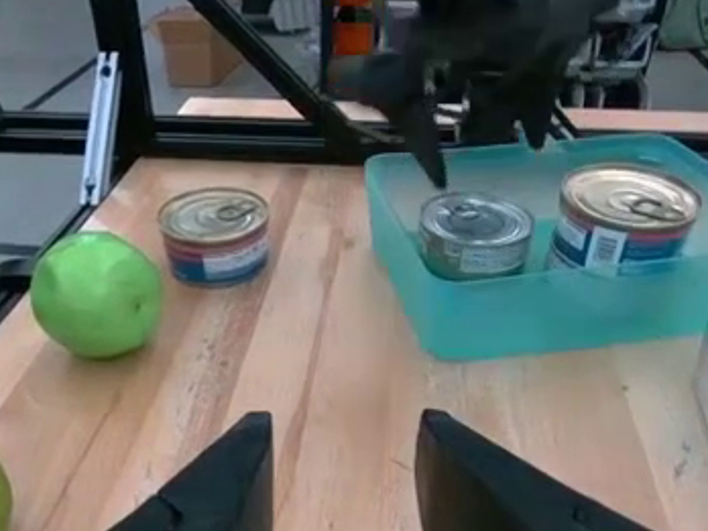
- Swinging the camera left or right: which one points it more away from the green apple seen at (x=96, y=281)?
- right
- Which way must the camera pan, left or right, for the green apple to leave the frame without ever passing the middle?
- right
